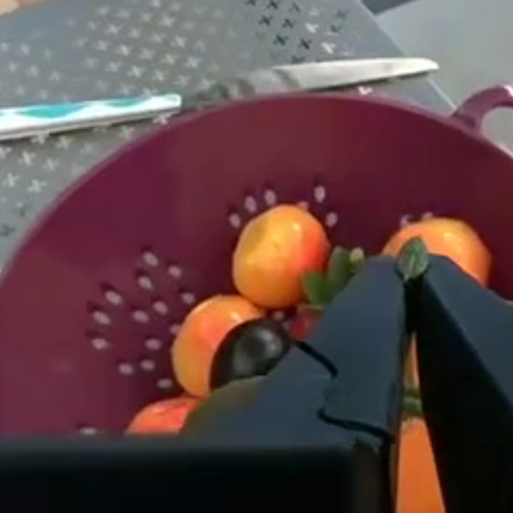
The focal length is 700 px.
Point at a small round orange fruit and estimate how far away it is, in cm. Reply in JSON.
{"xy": [222, 310], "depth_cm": 19.7}
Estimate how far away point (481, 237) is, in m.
0.20
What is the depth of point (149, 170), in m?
0.20
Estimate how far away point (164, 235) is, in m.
0.21
